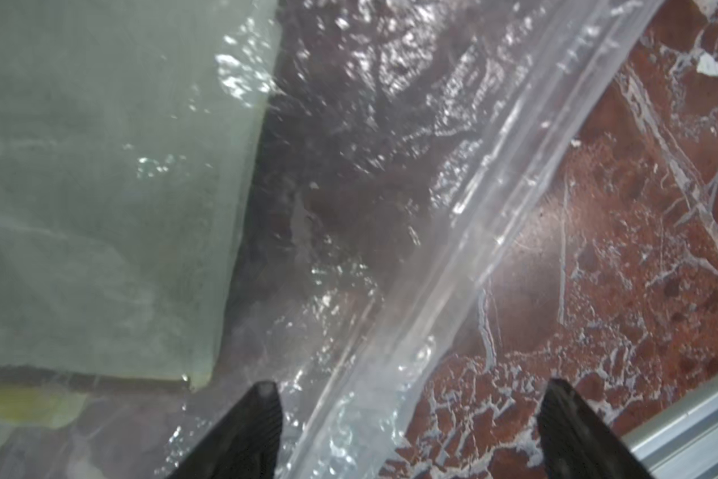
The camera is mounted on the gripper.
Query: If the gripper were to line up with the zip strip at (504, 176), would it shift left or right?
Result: right
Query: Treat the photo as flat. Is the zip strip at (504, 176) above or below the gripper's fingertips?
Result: above
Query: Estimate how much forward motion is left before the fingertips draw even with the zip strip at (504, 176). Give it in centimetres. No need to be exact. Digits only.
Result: 9
